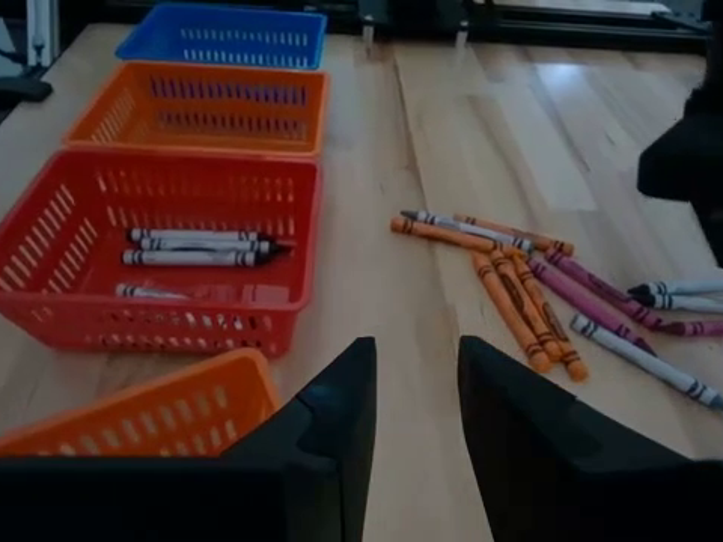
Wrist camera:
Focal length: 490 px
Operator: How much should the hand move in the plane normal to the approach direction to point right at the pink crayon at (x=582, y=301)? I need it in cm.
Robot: right 11.9 centimetres, down 6.4 centimetres
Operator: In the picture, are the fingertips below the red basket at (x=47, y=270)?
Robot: yes
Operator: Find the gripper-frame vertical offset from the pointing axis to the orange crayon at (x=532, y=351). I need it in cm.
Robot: down 7.8 centimetres
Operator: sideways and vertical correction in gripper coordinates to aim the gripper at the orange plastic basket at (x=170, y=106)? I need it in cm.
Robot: left 16.2 centimetres, up 4.4 centimetres
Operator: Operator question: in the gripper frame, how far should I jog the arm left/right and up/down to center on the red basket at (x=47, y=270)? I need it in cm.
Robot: left 17.9 centimetres, down 3.3 centimetres
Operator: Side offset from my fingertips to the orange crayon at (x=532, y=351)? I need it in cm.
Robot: right 7.9 centimetres
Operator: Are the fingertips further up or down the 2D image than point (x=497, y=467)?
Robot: up
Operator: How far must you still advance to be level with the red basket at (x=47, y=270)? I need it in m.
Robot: 0.144 metres
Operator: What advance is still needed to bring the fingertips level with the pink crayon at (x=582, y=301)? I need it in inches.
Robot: 6.9 inches
